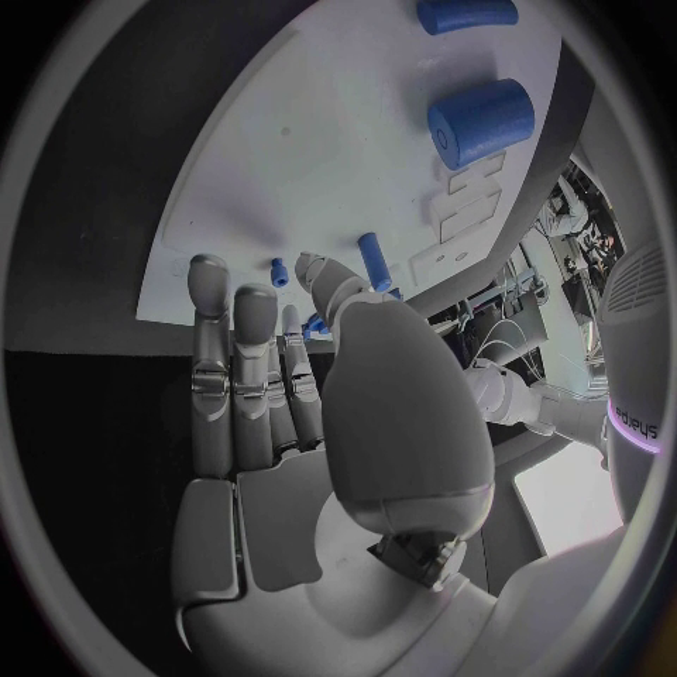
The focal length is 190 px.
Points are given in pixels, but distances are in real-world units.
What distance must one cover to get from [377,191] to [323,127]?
0.190ft

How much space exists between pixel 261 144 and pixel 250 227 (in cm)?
4.3

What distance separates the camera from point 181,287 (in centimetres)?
12.3

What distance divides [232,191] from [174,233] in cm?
3.7

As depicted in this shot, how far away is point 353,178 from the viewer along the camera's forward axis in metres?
0.10

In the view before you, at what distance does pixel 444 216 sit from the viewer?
13.2cm

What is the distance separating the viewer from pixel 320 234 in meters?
0.13

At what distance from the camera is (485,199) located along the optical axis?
12.0cm

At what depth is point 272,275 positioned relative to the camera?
5.04 inches

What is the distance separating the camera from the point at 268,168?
77 mm

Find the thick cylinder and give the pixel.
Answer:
(481, 126)

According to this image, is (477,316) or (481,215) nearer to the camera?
(481,215)

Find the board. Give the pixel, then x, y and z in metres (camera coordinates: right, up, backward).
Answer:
(309, 155), at (-0.012, 0.075, -0.080)

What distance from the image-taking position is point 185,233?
7.9 cm

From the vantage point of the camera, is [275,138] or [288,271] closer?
[275,138]

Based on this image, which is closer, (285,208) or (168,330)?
(285,208)

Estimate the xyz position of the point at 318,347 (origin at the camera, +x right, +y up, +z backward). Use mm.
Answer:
(-40, -20, -479)

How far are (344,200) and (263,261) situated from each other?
0.223 feet

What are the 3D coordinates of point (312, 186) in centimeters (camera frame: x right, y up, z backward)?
(-1.2, 7.0, -9.6)
